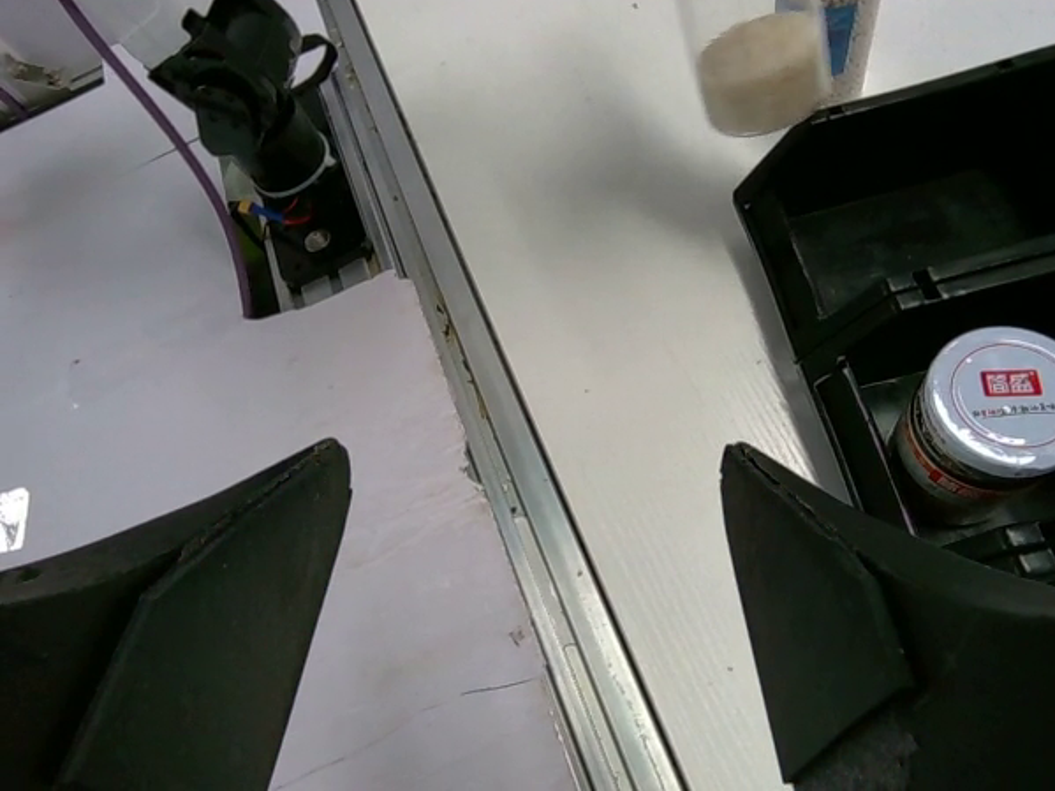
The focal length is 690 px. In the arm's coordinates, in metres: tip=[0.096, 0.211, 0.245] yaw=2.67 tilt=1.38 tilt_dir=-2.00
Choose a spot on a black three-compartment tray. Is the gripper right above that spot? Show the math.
Black three-compartment tray: pixel (925, 214)
Spot straight below the gripper: (646, 622)
Gap right in the picture ≈ 0.183 m
Gap up in the picture ≈ 0.230 m
Picture right, in the arm's axes = (cos(yaw), sin(yaw)) = (cos(2.67), sin(2.67)) = (-0.891, 0.454)
Picture up, in the arm's axes = (-sin(yaw), cos(yaw)) = (-0.454, -0.891)
Move = gap right × picture right + gap up × picture up = 0.183 × (-0.891, 0.454) + 0.230 × (-0.454, -0.891) = (-0.267, -0.122) m
New position = tip + move = (0.096, 0.211) + (-0.267, -0.122) = (-0.171, 0.089) m
Length of the move = √((-0.267)² + (-0.122)²) = 0.294 m
Lined up (within 0.02 m)? 0.294 ≥ 0.02, so no
